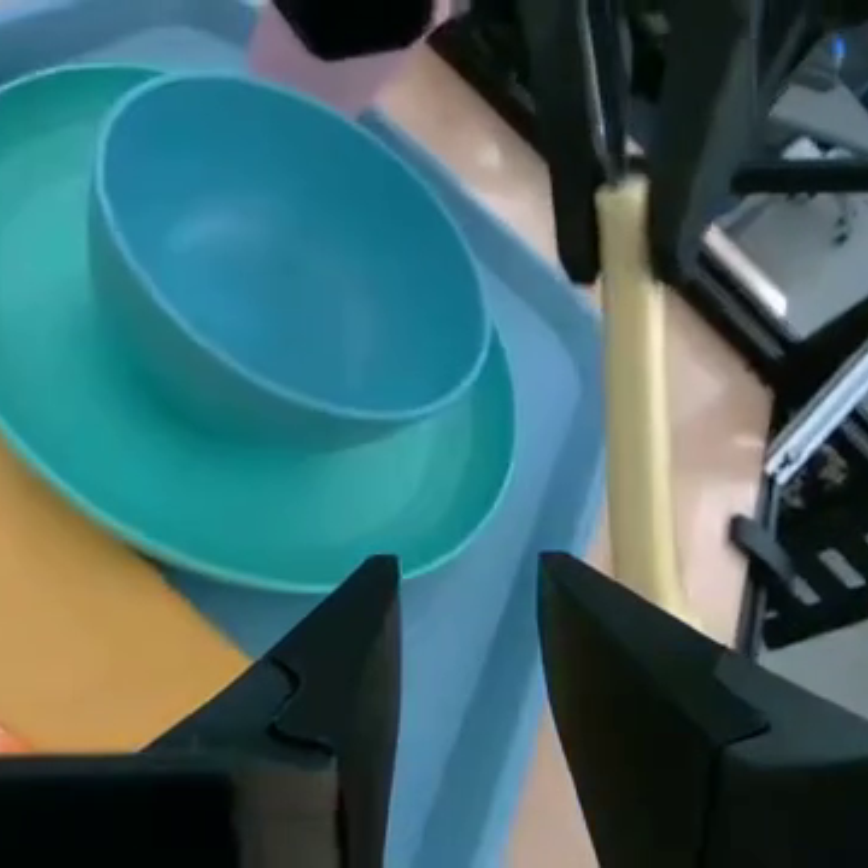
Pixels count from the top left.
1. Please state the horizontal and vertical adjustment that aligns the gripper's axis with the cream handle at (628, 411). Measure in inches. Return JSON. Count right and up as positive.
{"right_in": 1.1, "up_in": 0.7}
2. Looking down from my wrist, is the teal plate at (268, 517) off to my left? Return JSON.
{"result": true}
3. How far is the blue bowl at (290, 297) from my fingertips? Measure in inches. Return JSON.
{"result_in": 9.8}
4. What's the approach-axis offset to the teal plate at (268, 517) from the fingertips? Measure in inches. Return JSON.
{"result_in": 6.8}
